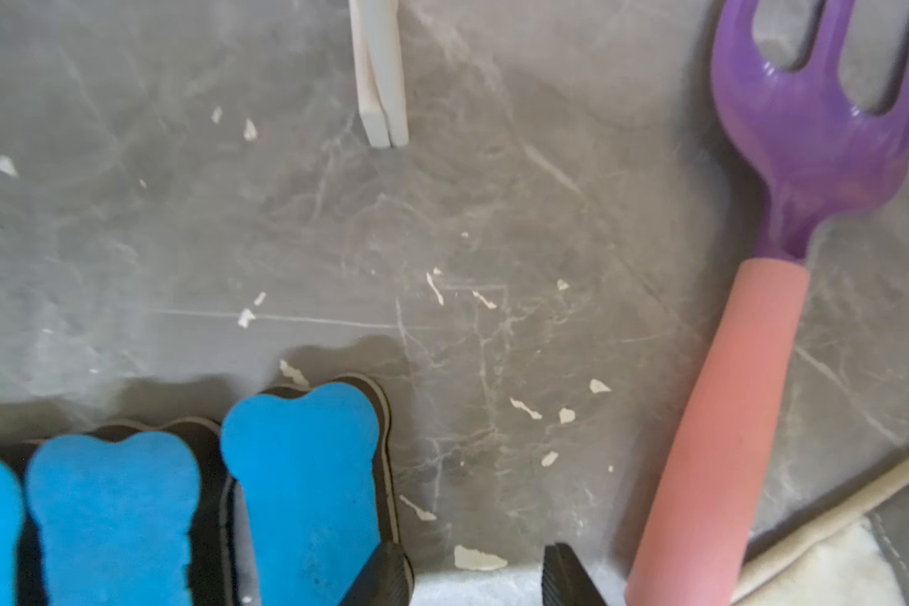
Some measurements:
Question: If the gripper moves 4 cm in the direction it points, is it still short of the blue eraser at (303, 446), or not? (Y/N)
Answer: N

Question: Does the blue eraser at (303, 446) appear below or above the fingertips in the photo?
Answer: The blue eraser at (303, 446) appears above the fingertips in the photo.

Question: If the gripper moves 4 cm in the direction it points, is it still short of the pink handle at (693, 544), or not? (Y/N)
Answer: N

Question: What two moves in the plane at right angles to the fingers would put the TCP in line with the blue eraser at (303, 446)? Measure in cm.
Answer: Jog 4.1 cm left and 1.7 cm up.

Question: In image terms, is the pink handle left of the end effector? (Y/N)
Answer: N

